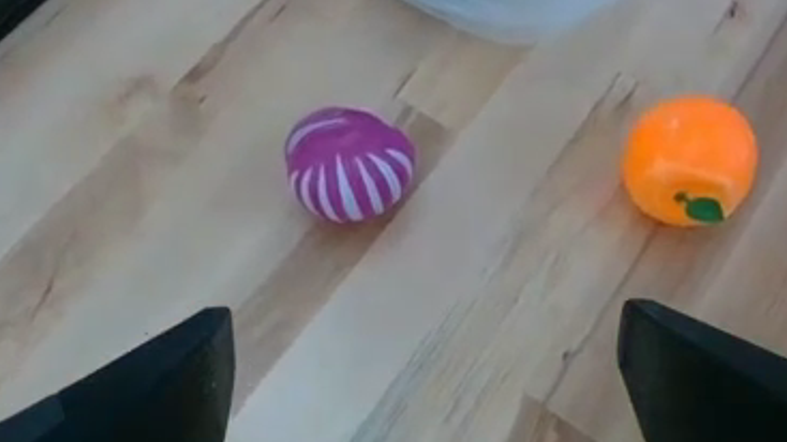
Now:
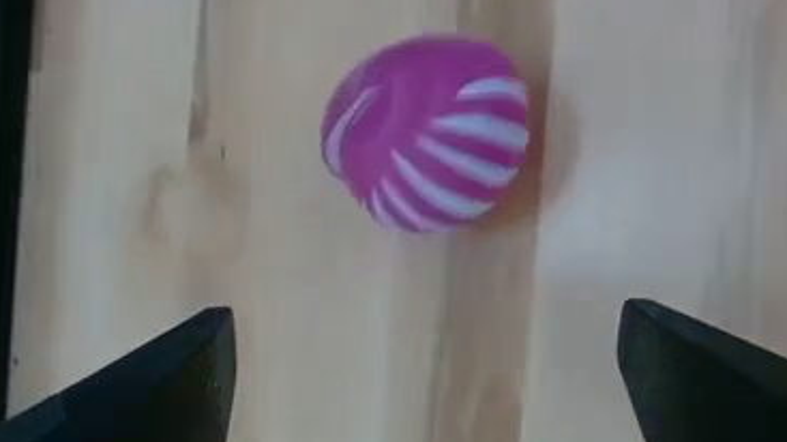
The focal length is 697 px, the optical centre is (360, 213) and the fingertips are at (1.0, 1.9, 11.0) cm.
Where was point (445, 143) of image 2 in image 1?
[367, 170]
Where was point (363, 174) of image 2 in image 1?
[308, 157]
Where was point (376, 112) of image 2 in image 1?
[339, 131]
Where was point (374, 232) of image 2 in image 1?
[274, 201]
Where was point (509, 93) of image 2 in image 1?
[407, 171]
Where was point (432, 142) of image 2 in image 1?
[361, 164]
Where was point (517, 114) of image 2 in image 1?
[404, 182]
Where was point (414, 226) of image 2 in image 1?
[318, 203]
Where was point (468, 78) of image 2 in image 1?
[396, 147]
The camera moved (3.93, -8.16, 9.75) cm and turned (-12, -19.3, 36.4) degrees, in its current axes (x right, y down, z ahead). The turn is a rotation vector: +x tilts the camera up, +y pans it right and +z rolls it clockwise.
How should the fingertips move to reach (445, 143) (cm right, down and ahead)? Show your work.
In image 1: (367, 170)
Lens distortion: small
Without the rotation = (367, 170) rotated by (12, 19.3, -36.4) degrees = (522, -51)
Parallax in y = -51 - 143 = -194 px
Pixels from centre = -51 - 213 = -264 px
Depth = (focal length · move down - pixels from centre · move ahead) / parallax = (697 · (-8.16) - (-264) · 9.75) / (-194) = (-5687.52 - (-2574)) / (-194) = -3113.52 / (-194) = 16.0 cm
Right of the camera = (x - centre x) · depth / focal length = (445 - 360) · 16.0 / 697 = 2.0 cm
Down from the camera = (y - centre y) · depth / focal length = (143 - 213) · 16.0 / 697 = -1.6 cm
From the fingertips = (right, down, depth) - fingertips = (2.0, -1.6, 16.0) - (1.0, 1.9, 11.0) = (1.0, -3.5, 5.0) cm
Would closing now pinch that exact spot? no
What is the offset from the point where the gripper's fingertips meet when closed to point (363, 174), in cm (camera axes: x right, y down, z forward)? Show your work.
In image 1: (308, 157)
Lens distortion: small
Without the rotation = (308, 157) rotated by (12, 19.3, -36.4) degrees = (461, -19)
Parallax in y = -19 - 174 = -193 px
Pixels from centre = -19 - 213 = -232 px
Depth = (focal length · move down - pixels from centre · move ahead) / parallax = (697 · (-8.16) - (-232) · 9.75) / (-193) = (-5687.52 - (-2262)) / (-193) = -3425.52 / (-193) = 17.7 cm
Right of the camera = (x - centre x) · depth / focal length = (363 - 360) · 17.7 / 697 = 0.1 cm
Down from the camera = (y - centre y) · depth / focal length = (174 - 213) · 17.7 / 697 = -1.0 cm
From the fingertips = (right, down, depth) - fingertips = (0.1, -1.0, 17.7) - (1.0, 1.9, 11.0) = (-0.9, -2.9, 6.7) cm
Would closing now pinch that exact spot? no
